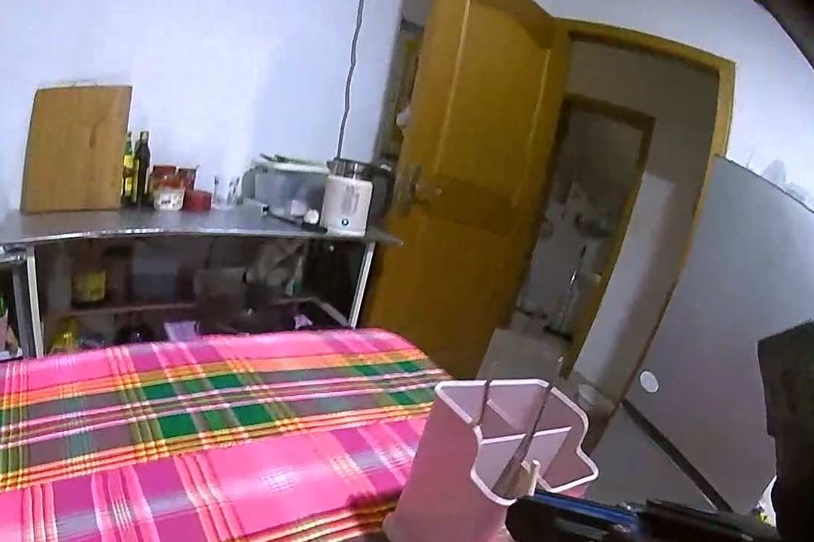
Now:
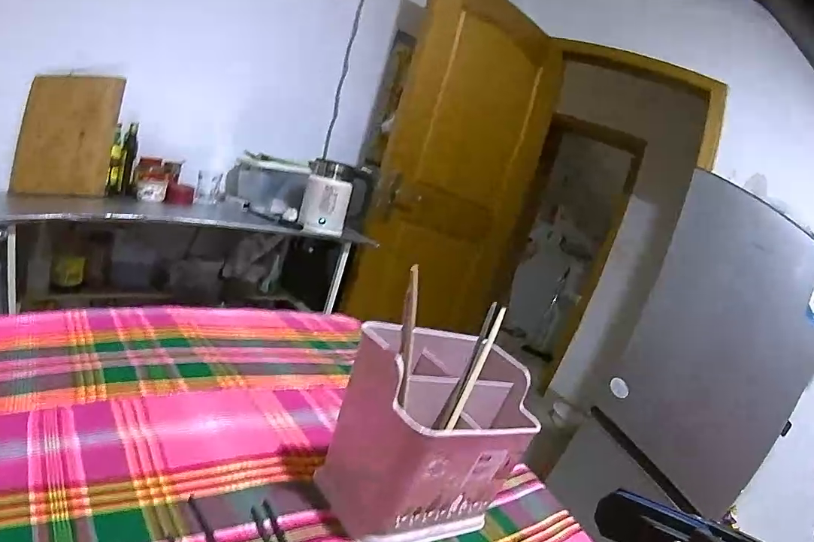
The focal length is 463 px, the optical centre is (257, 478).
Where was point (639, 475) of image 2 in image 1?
[674, 472]
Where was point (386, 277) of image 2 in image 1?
[412, 274]
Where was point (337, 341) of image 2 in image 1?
[383, 363]
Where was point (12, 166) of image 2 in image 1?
[22, 183]
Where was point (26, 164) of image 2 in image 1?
[37, 179]
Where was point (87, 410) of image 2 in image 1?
[151, 470]
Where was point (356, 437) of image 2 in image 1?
[428, 492]
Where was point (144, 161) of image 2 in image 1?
[158, 169]
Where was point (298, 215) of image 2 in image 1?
[320, 216]
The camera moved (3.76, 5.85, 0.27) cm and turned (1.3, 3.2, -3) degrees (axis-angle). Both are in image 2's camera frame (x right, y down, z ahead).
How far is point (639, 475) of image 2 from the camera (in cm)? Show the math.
Same point in image 1: (674, 472)
Lens distortion: too large to triangulate
Estimated depth ≈ 87.2 cm
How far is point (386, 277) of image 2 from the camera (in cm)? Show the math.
Same point in image 1: (412, 274)
Lens distortion: too large to triangulate
Estimated depth ≈ 156.8 cm
